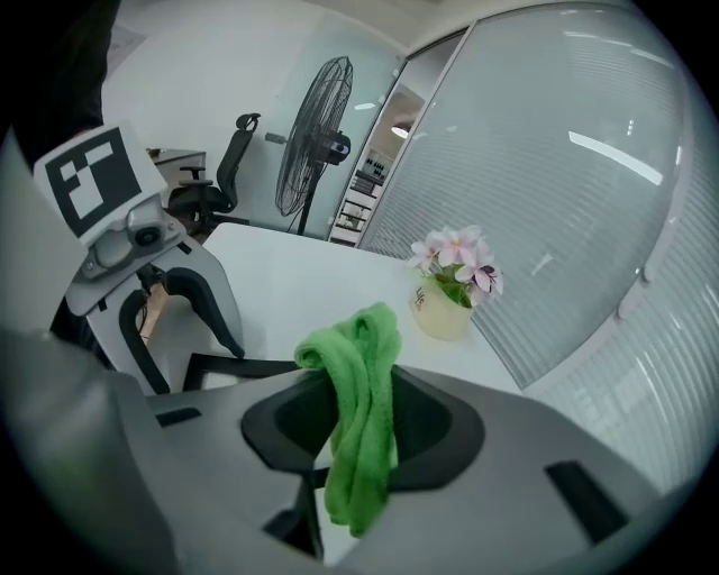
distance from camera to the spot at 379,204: 1004 millimetres
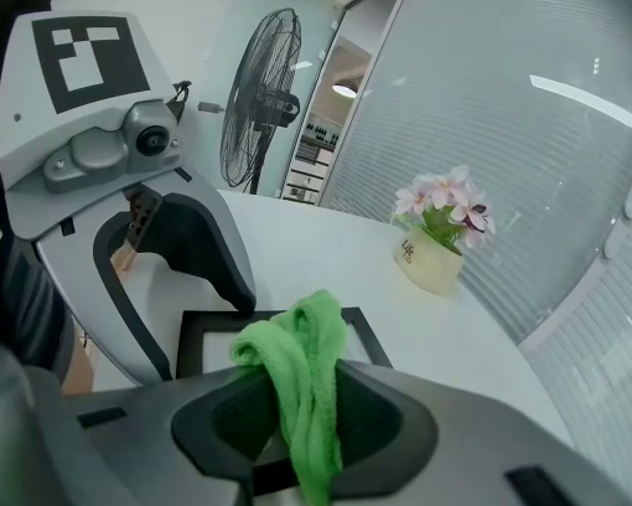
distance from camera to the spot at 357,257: 290 millimetres
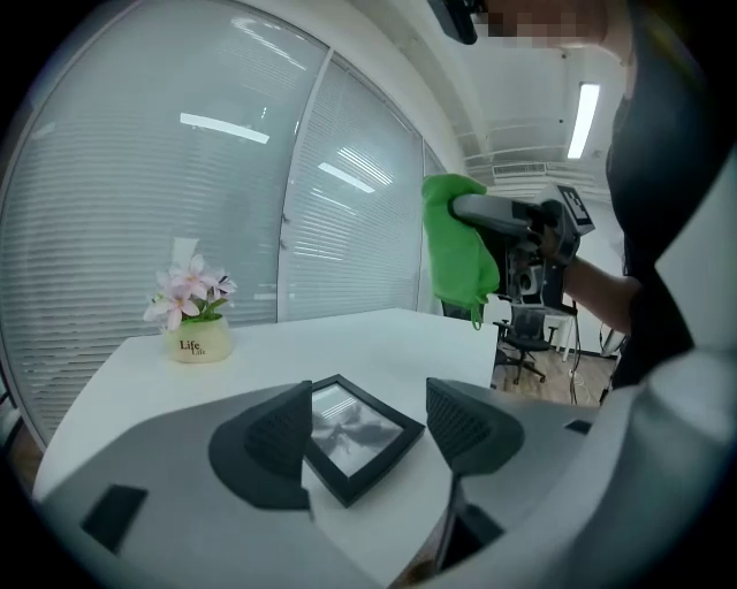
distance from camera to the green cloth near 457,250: 147 millimetres
